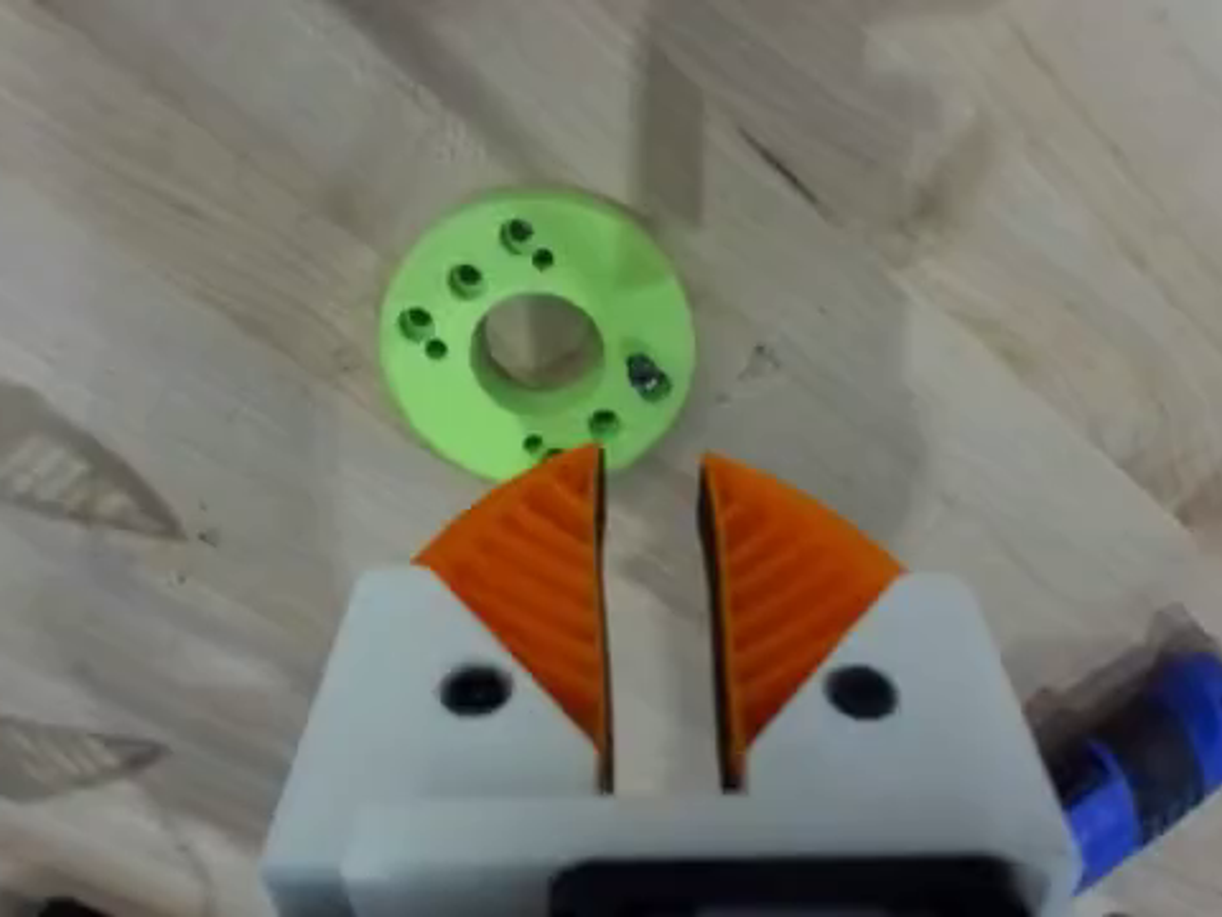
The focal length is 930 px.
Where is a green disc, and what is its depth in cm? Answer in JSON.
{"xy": [535, 243], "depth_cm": 24.8}
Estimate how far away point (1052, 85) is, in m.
0.252
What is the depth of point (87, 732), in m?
0.346
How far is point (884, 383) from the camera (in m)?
0.291
